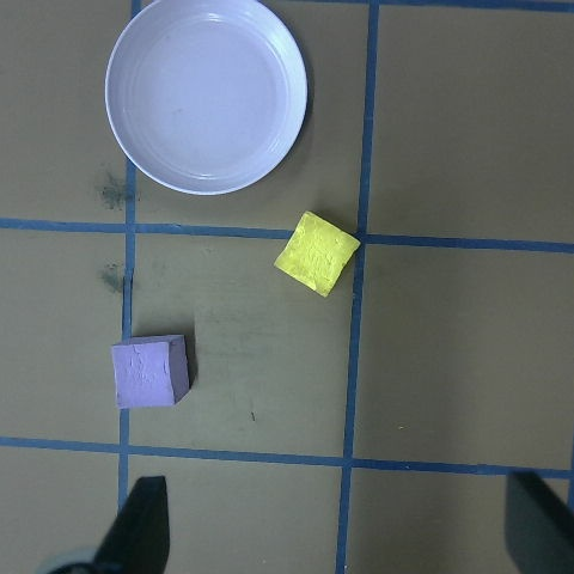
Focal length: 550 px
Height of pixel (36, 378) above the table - 0.000 metres.
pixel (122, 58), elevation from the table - 0.020 metres.
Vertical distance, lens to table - 0.575 metres.
